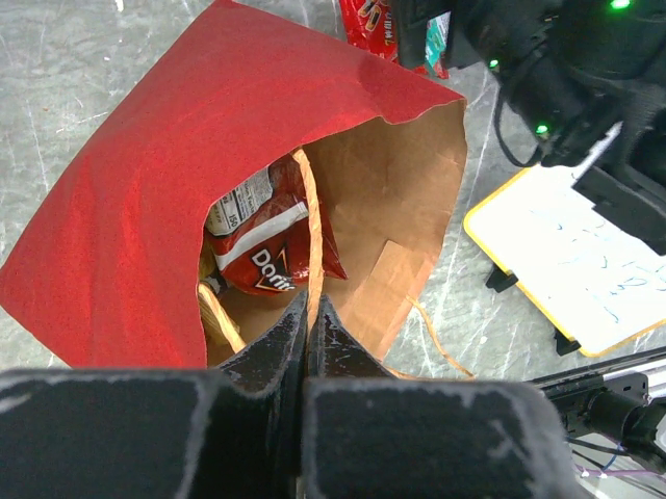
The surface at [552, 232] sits 0.487 m from the camera.
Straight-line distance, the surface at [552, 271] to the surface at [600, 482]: 0.387 m.
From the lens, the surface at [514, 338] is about 0.563 m away.
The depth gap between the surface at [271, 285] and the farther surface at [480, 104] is 0.185 m.
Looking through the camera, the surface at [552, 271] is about 0.512 m away.
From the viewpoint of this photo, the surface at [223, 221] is 0.309 m away.
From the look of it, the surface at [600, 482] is 0.633 m from the camera.
